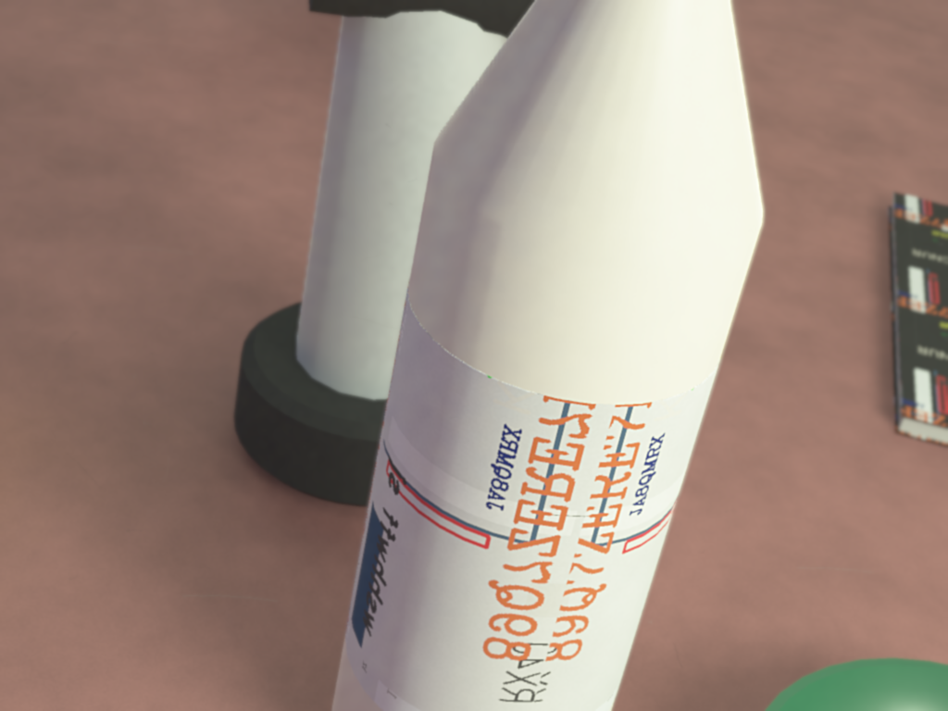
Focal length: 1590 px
1. i need the depth for the surface at (x=903, y=662)
Report lengths in millimetres. Digits only.
476
2. i need the depth for the surface at (x=424, y=656)
Report lengths in millimetres. Digits only.
395
3. i need the depth for the surface at (x=690, y=478)
Report lengths in millimetres. Digits only.
594
